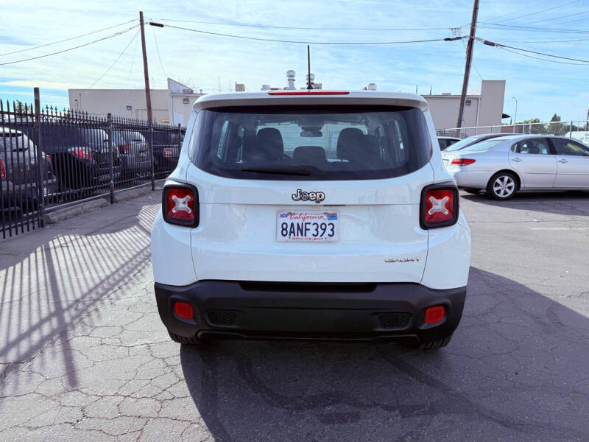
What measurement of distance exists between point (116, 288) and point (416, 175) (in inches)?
140

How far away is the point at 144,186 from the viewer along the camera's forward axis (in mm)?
13133

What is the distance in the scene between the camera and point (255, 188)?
2.61m

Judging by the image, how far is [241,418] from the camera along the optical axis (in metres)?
2.62

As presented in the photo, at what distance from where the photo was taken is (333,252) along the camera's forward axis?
2.60 m

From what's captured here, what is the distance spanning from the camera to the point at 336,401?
280cm

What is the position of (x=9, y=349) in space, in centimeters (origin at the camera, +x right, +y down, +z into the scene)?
(-217, 98, 351)

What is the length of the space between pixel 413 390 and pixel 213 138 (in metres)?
2.01

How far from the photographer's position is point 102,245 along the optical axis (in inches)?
266

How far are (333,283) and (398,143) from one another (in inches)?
35.8

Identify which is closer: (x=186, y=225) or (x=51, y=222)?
(x=186, y=225)

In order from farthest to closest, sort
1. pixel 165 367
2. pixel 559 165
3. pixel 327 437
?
pixel 559 165, pixel 165 367, pixel 327 437

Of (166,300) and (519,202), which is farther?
(519,202)

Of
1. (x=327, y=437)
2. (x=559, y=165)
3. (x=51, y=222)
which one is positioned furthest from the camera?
(x=559, y=165)

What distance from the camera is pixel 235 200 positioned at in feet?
8.63

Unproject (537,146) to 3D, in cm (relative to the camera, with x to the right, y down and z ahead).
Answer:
(584, -178, 1107)

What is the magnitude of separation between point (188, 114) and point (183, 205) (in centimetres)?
4523

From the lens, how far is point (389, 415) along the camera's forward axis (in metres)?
2.65

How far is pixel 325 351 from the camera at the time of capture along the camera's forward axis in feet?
11.3

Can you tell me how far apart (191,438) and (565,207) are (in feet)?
34.5

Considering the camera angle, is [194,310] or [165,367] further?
[165,367]

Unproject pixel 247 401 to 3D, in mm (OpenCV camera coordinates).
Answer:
(-282, 1091, 2783)

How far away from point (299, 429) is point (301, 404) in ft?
0.83
